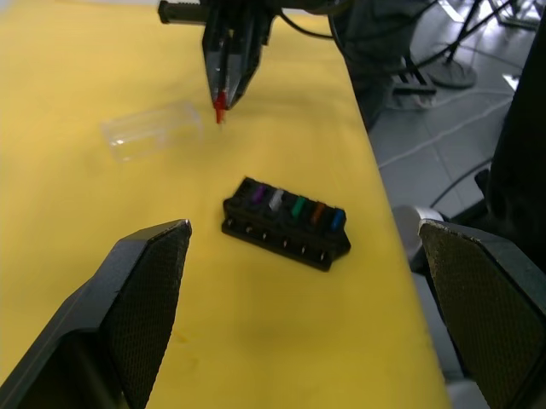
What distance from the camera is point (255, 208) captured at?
251 millimetres

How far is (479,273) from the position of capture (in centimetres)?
7.4

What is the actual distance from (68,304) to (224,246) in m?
0.212

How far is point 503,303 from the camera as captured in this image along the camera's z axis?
6.6 centimetres

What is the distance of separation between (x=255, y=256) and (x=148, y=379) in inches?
7.74

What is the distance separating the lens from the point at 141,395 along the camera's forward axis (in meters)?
0.068

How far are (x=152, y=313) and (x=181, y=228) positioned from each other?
0.029 m

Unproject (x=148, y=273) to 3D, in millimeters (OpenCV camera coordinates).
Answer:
(-27, 15, 72)

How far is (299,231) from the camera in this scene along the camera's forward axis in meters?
0.244

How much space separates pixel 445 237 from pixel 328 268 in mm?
164

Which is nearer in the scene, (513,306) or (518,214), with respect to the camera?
(513,306)

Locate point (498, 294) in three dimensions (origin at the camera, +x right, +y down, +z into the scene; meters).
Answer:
(0.046, 0.018, 0.067)

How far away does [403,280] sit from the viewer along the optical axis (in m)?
0.257

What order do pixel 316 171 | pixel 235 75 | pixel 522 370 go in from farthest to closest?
pixel 316 171 > pixel 235 75 > pixel 522 370

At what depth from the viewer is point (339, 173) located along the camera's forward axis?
0.330 m

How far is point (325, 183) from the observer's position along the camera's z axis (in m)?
0.320

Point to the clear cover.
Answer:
(154, 129)

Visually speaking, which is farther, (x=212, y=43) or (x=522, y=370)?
(x=212, y=43)
